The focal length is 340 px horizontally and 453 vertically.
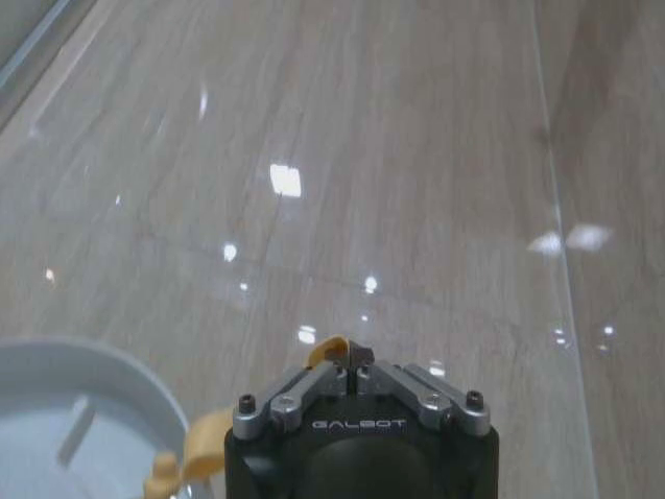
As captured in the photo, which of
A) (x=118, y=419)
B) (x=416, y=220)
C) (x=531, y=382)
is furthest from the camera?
(x=416, y=220)

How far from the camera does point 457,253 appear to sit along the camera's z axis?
740 millimetres

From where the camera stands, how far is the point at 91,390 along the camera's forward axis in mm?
223

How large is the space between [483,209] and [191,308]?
26.46 inches

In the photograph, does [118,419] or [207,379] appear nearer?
[118,419]

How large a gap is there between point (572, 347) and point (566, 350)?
1.4cm

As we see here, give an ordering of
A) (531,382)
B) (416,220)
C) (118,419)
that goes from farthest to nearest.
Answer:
(416,220) > (531,382) > (118,419)

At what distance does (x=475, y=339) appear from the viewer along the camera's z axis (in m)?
0.66

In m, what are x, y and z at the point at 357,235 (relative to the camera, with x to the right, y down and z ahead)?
(0.055, -0.024, 0.759)

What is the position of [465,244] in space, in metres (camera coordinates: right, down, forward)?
(0.295, -0.008, 0.750)

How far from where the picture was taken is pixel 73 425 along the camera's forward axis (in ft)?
0.67

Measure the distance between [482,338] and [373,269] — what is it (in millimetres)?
241

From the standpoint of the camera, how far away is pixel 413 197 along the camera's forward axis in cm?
80.4

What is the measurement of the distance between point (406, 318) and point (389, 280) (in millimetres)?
73

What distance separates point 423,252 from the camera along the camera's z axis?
74.3cm

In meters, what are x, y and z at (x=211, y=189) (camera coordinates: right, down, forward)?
(-0.293, -0.109, 0.818)

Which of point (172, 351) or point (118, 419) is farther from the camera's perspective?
point (172, 351)

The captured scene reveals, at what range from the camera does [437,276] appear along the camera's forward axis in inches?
28.27

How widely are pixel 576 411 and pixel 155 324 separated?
0.82m

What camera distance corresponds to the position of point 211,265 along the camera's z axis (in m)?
0.73

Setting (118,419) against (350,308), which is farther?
(350,308)

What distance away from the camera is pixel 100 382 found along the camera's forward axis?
8.86 inches

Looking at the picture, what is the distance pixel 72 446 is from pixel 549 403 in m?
0.70
